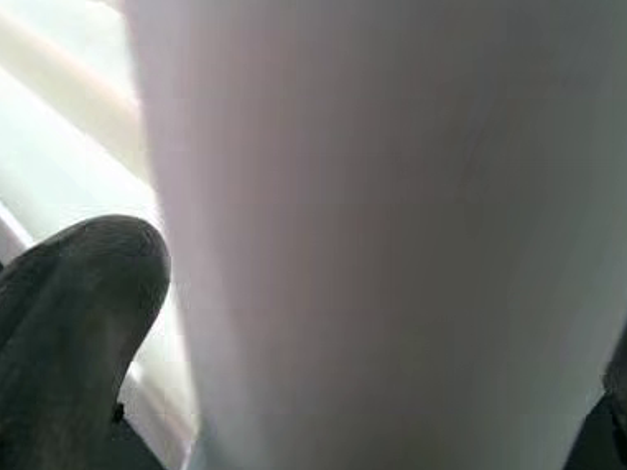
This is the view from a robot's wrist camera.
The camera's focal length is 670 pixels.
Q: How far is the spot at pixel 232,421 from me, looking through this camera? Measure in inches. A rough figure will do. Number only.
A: 3
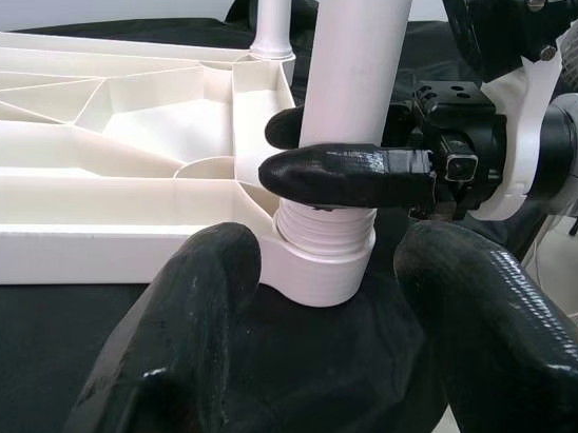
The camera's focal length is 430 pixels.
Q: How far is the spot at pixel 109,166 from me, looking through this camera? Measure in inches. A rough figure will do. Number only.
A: 11
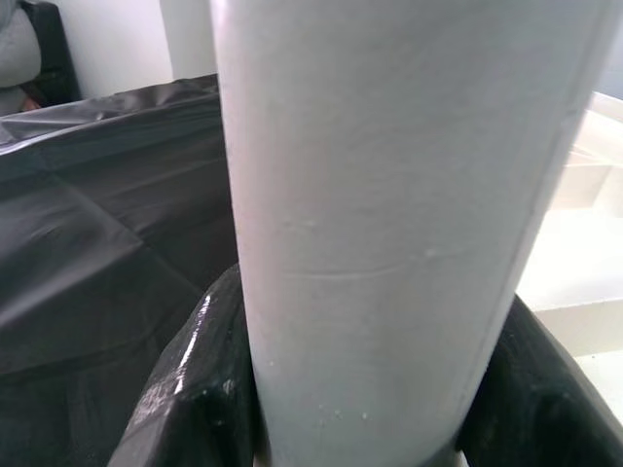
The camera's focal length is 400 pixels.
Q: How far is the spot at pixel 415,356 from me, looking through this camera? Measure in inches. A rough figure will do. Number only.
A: 2
